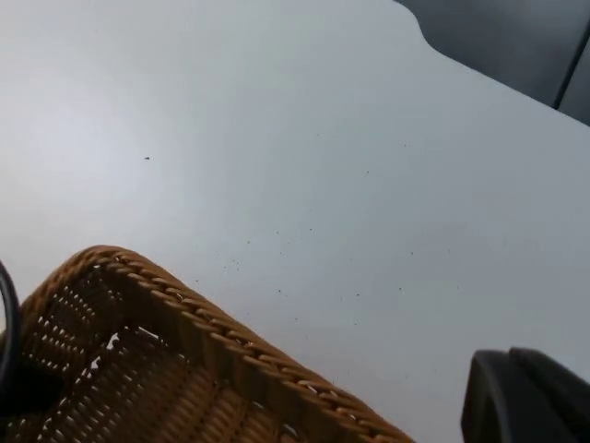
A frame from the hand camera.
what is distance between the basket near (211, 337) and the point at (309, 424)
About 0.080 metres, straight-line.
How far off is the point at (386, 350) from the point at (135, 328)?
Straight line: 0.182 metres.
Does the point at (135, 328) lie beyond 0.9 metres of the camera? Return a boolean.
false
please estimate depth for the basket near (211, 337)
Somewhere near 0.346 metres.
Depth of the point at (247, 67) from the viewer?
That's 0.522 metres.
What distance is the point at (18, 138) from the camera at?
Roughly 0.520 metres.
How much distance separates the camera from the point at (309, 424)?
0.344 metres from the camera.
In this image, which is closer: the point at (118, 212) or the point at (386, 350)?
The point at (386, 350), by the look of it.
